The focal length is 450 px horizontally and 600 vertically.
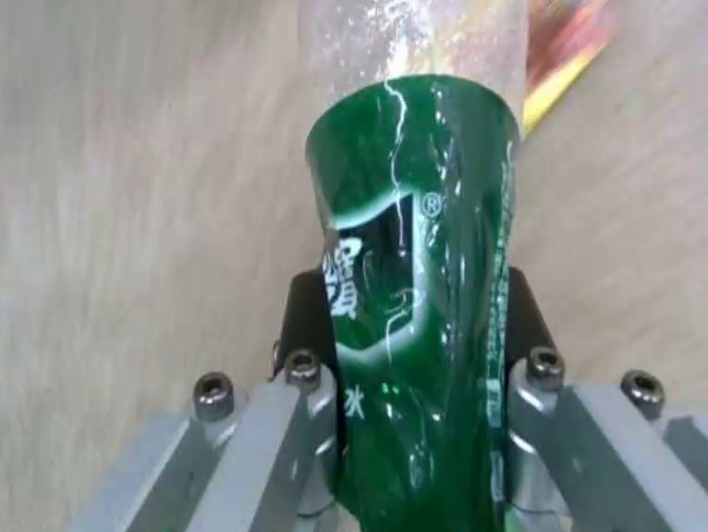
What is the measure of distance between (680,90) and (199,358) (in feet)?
1.078

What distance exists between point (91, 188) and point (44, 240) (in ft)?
0.110

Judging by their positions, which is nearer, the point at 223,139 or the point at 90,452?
the point at 90,452

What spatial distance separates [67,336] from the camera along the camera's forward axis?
0.246m

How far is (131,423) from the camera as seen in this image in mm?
234

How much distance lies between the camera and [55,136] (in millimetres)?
277

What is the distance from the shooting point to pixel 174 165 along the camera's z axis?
0.274m

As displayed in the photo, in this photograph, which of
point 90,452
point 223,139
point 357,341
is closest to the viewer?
point 357,341

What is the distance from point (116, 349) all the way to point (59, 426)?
40mm

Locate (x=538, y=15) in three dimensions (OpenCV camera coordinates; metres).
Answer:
(0.120, -0.122, 0.291)

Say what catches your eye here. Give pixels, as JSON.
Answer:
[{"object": "green-labelled bottle", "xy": [411, 308]}]

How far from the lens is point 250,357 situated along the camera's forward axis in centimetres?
24.4

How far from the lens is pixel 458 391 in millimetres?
93

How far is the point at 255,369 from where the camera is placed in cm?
24.1

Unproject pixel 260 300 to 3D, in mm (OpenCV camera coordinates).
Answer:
(-53, 15, 253)

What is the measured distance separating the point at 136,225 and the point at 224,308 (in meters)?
0.067

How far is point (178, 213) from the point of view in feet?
0.871

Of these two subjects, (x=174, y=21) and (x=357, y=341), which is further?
(x=174, y=21)
